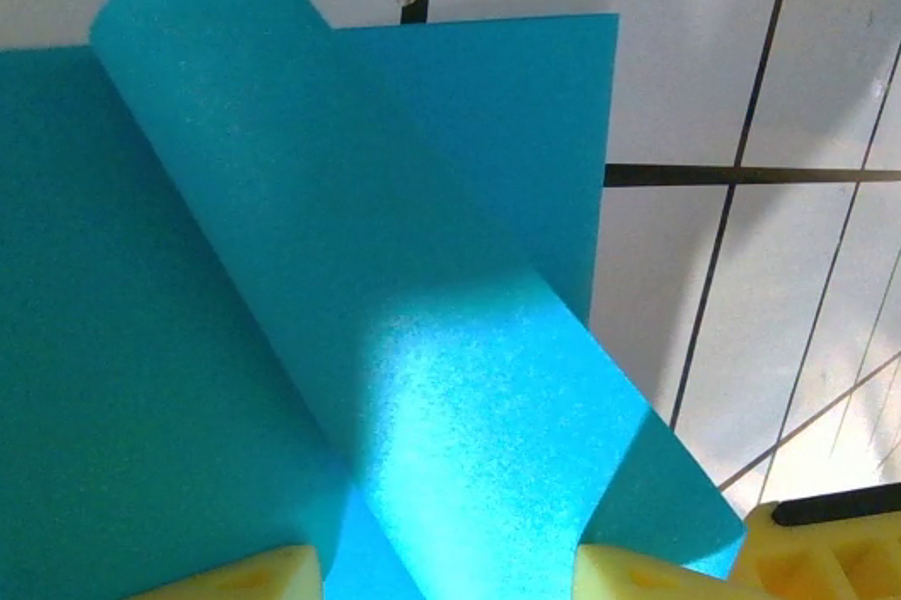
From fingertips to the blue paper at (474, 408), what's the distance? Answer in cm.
3.0 centimetres.
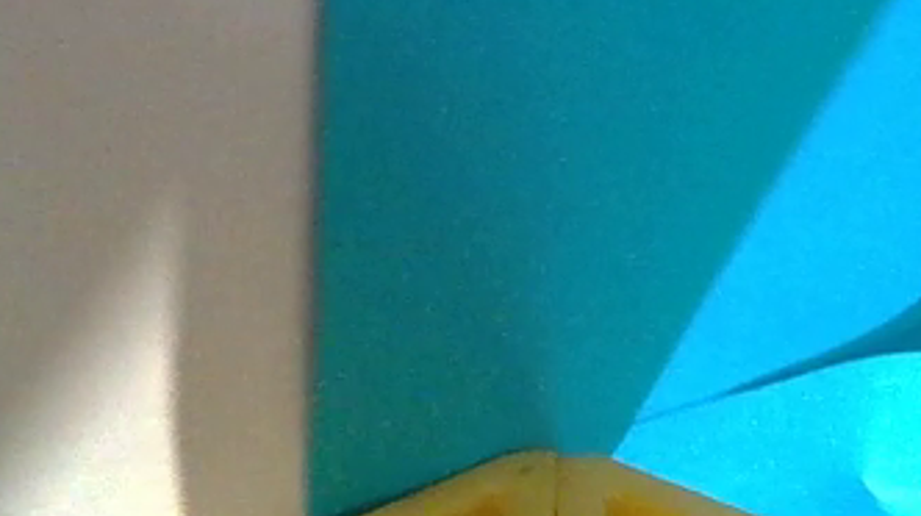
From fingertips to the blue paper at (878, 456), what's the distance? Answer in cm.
5.5 centimetres.
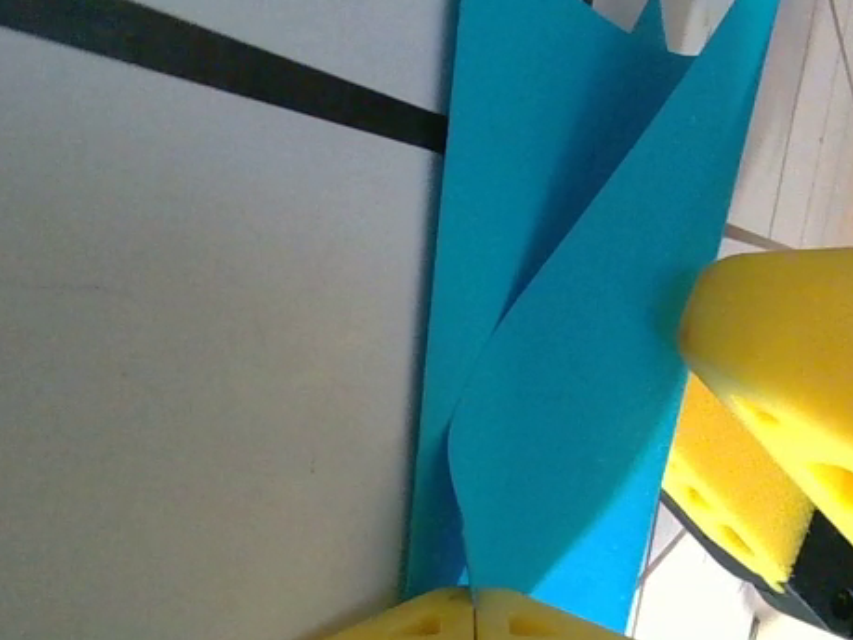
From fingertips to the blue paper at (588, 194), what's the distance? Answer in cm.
6.2 centimetres.
